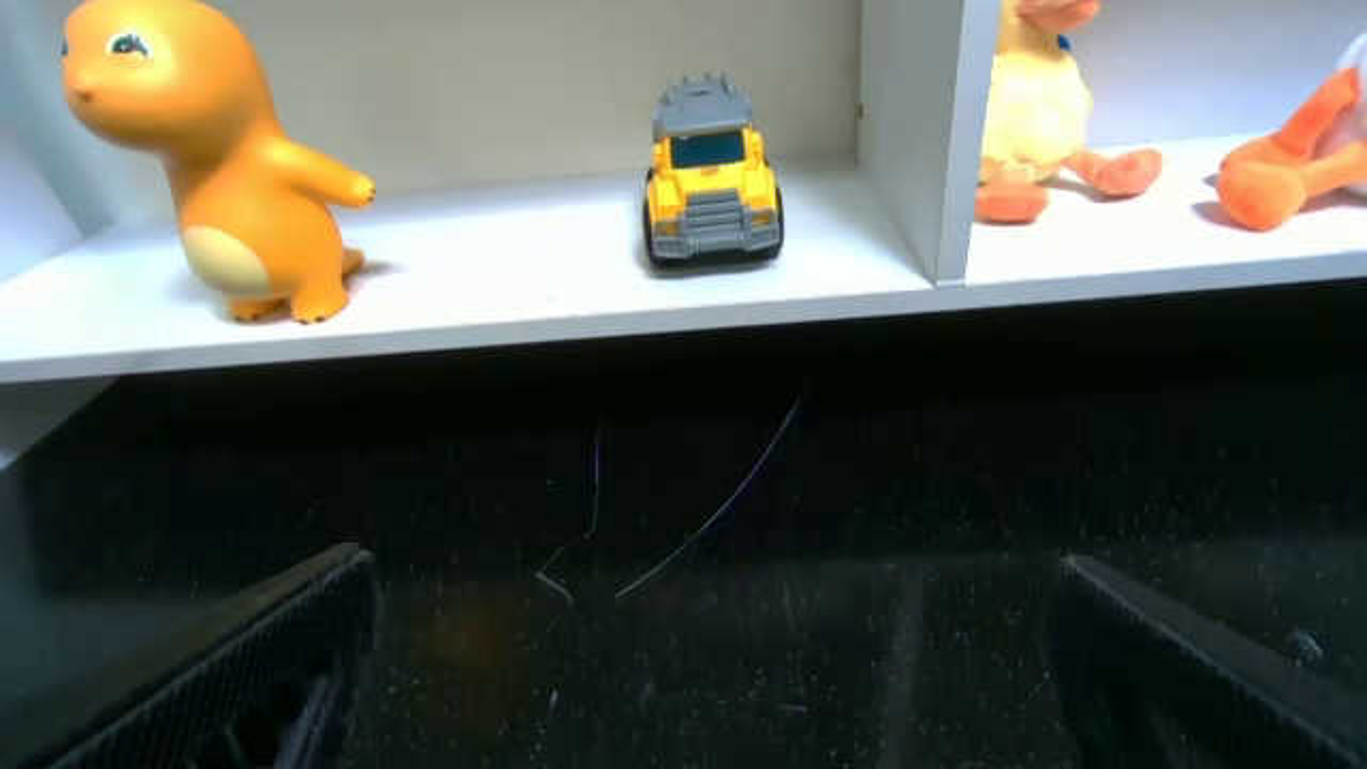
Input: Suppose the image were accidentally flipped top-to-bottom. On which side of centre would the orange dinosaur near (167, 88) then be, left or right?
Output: left
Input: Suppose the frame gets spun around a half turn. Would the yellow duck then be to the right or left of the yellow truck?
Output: left
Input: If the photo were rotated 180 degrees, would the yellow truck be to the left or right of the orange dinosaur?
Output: left
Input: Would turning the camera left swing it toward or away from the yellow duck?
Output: away from
